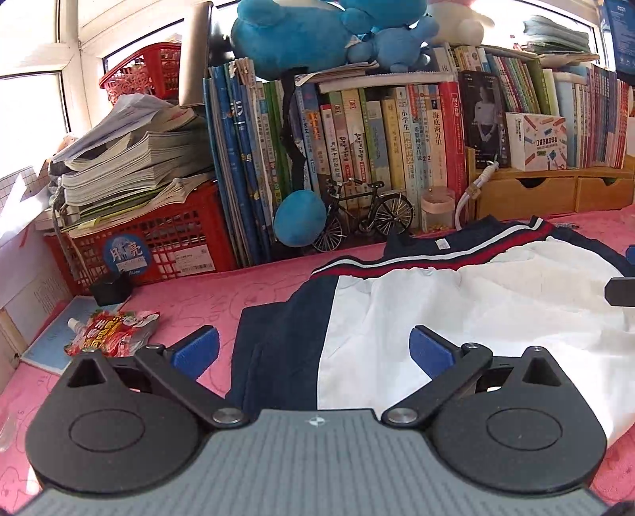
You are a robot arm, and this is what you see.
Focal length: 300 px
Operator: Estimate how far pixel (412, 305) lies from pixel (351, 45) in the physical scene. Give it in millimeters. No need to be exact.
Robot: about 359 millimeters
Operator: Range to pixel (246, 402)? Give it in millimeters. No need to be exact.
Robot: about 185 millimeters
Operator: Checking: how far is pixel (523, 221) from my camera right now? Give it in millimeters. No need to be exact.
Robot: about 399 millimeters
